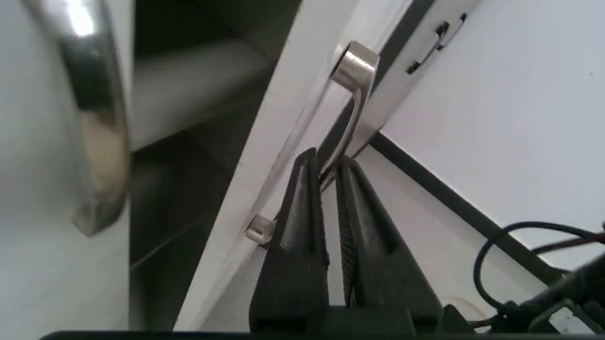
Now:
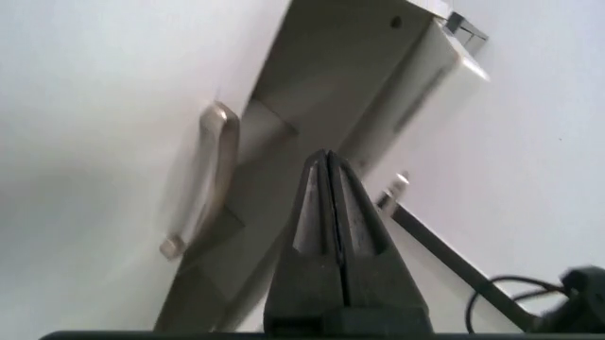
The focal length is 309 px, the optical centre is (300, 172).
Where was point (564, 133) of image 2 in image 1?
[596, 77]
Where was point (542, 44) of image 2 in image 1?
out of view
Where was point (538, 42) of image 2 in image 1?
out of view
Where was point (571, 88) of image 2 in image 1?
out of view
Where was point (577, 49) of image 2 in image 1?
out of view
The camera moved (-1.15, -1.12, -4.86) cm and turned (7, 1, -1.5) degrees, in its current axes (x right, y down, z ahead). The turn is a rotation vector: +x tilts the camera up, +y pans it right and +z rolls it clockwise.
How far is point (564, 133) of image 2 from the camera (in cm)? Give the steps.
Same point in image 1: (596, 77)
Lens distortion: too large to triangulate
Estimated depth ≈ 69.2 cm
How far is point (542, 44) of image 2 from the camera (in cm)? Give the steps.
Same point in image 1: out of view, so can't triangulate
Estimated depth ≈ 65.4 cm
